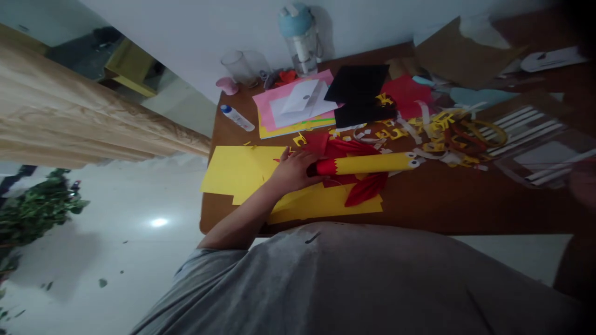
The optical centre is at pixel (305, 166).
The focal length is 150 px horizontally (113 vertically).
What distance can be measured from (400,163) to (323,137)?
0.215m

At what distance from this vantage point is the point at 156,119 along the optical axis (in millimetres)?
609

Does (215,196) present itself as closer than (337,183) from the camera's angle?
No

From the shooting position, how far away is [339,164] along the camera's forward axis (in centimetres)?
33.9

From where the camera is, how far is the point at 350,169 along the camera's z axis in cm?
33.6

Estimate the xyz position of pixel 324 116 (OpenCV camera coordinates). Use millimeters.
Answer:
(58, -206, 451)

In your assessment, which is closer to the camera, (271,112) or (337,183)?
(337,183)

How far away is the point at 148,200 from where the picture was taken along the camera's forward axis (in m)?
1.972

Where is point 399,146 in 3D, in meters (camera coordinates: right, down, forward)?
(0.241, -0.067, 0.378)

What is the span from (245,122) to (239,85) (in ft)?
0.904

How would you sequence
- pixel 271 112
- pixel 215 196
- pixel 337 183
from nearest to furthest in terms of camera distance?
pixel 337 183, pixel 215 196, pixel 271 112

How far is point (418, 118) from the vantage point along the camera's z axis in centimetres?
38.1

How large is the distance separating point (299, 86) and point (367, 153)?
1.199 ft

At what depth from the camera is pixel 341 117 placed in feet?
1.424

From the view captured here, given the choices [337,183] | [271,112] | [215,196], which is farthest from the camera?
[271,112]

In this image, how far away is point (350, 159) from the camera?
1.093ft

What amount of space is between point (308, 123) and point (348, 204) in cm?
33.0

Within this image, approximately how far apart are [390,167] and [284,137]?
31.4 centimetres

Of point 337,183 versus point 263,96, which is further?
point 263,96

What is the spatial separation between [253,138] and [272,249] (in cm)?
40.4

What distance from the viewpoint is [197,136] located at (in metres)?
0.765

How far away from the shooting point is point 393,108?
37.8cm

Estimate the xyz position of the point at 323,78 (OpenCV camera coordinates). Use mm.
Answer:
(56, -384, 480)
